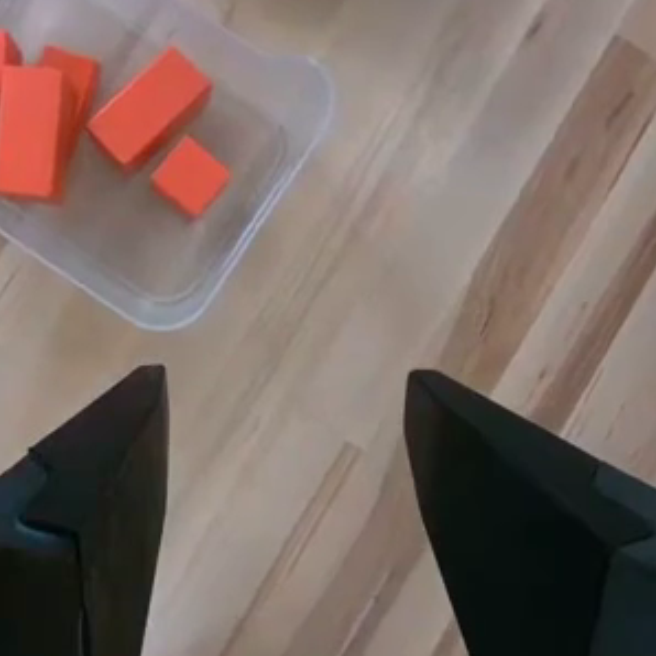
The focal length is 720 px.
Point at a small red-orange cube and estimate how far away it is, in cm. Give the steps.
Pixel: (190, 175)
Opposite edges: (166, 157), (214, 198)
Apparent size = √((214 − 166)² + (198 − 157)²) = 63 px
Real size ≈ 3.2 cm
Distance = focal length × real size ÷ apparent size = 720 × 3.2 ÷ 63 = 36.6 cm
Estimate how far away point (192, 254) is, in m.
0.38
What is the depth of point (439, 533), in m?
0.09
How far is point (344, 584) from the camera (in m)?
0.38
